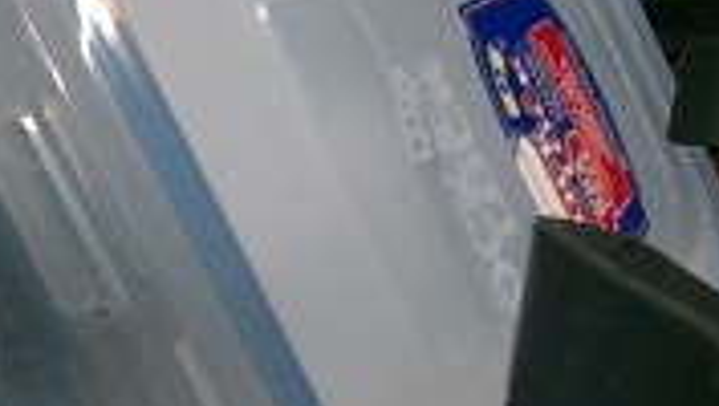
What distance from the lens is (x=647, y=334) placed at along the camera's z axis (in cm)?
8.9

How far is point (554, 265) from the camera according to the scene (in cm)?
10.3

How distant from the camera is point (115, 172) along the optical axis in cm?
7.8

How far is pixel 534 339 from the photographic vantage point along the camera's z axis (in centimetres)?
10.5

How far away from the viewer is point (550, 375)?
0.102m

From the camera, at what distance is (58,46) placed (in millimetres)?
77

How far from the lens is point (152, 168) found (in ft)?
0.256

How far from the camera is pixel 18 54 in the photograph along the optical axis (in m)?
0.078

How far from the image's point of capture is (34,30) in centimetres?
7.7
